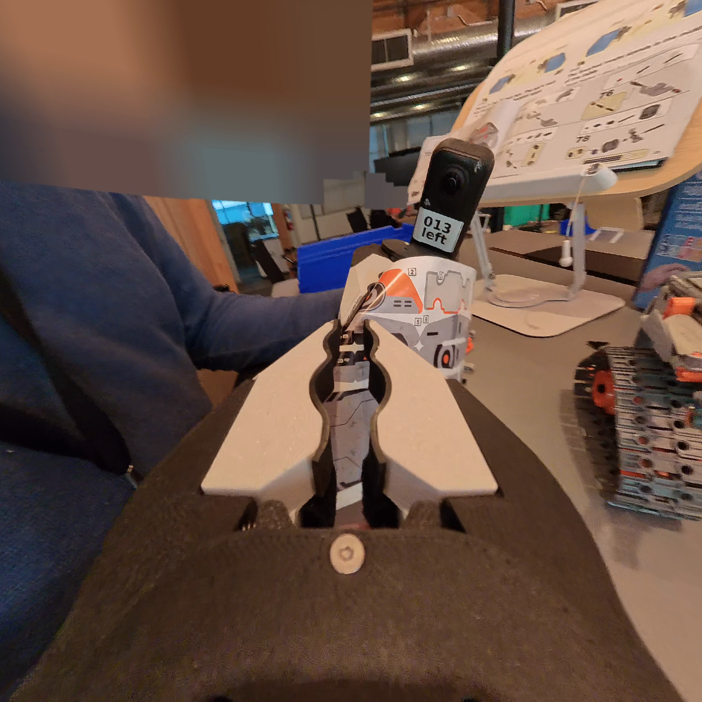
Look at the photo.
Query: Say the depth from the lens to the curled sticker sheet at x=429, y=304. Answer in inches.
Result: 6.3 inches
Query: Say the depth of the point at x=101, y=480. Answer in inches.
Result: 7.3 inches
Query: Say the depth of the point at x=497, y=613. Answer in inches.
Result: 1.7 inches
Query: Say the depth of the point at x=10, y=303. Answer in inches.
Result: 6.1 inches
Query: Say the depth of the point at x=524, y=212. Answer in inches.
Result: 91.9 inches
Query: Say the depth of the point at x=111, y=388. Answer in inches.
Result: 8.0 inches
